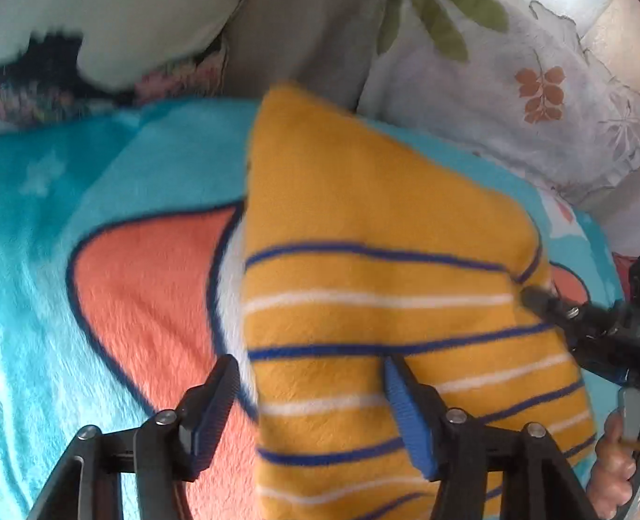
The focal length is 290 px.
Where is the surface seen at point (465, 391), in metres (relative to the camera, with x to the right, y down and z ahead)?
(0.070, 0.061, 0.114)

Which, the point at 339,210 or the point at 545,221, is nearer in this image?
the point at 339,210

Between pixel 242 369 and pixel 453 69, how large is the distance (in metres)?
0.286

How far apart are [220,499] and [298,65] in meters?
0.359

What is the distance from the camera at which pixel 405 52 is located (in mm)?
197

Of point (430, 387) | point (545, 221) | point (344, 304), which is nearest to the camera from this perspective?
point (430, 387)

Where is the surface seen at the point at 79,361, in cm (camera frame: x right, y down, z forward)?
(-13.9, 5.5, 11.5)

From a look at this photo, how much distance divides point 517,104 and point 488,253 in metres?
0.191

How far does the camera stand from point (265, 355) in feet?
0.348

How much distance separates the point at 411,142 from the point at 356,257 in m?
0.208

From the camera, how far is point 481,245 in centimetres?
15.2

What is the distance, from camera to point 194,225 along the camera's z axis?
17.1 cm

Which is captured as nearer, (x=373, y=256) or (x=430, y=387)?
(x=430, y=387)

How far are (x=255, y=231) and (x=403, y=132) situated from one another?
224 mm

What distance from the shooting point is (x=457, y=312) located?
131 millimetres

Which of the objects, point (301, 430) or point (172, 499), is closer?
point (172, 499)

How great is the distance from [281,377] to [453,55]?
270 millimetres

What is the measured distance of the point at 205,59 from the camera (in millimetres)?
194

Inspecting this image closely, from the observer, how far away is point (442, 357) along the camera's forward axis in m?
0.120

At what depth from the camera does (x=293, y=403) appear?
0.098 m

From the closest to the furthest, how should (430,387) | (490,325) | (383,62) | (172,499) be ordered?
(172,499) → (430,387) → (490,325) → (383,62)

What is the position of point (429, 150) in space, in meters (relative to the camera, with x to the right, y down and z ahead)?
(0.116, -0.117, 0.274)

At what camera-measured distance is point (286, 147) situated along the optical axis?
0.147m
